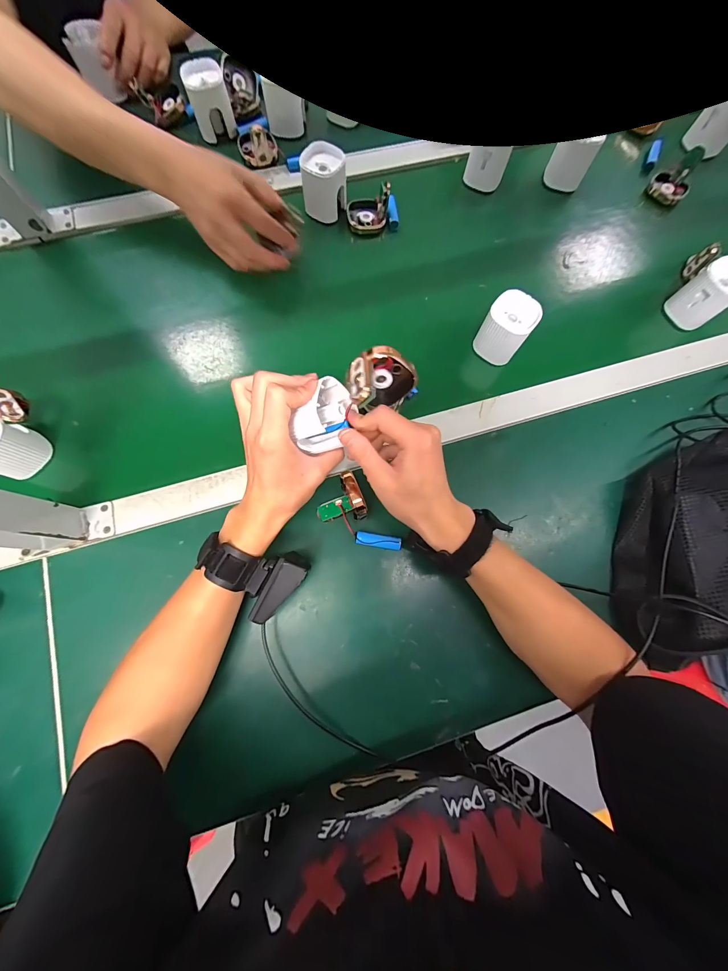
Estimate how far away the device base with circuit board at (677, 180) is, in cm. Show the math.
Edge pixels: (698, 145), (660, 206)
Actual span ≈ 11.0 cm
Span in the image = √((698 − 660)² + (206 − 145)²) = 72 px
Focal length ≈ 340 px
Distance = focal length × actual span ÷ span in the image = 340 × 11.0 ÷ 72 = 51.9 cm
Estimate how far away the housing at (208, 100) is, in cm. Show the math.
Edge pixels: (189, 59), (216, 144)
Actual span ≈ 13.0 cm
Span in the image = √((216 − 189)² + (144 − 59)²) = 89 px
Distance = focal length × actual span ÷ span in the image = 340 × 13.0 ÷ 89 = 49.7 cm
